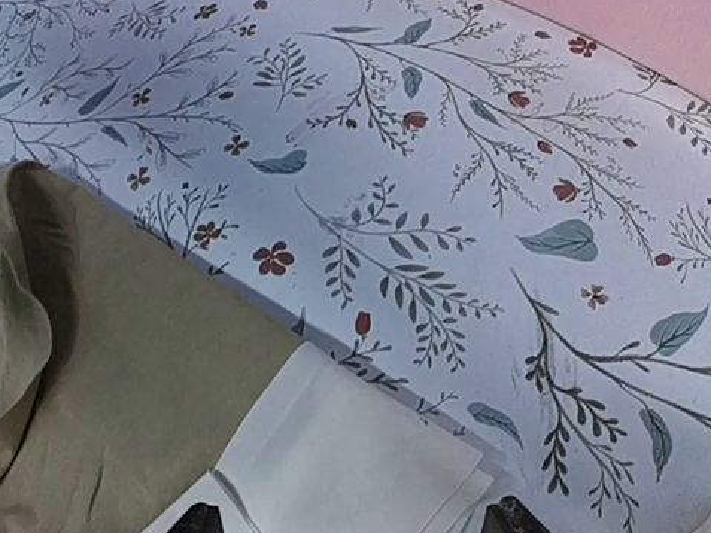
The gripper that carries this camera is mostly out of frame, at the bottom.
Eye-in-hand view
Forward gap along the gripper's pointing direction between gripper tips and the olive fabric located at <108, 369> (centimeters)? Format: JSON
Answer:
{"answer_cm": 9.6}
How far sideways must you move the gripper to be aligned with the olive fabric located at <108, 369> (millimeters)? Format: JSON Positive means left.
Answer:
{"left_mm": 102}
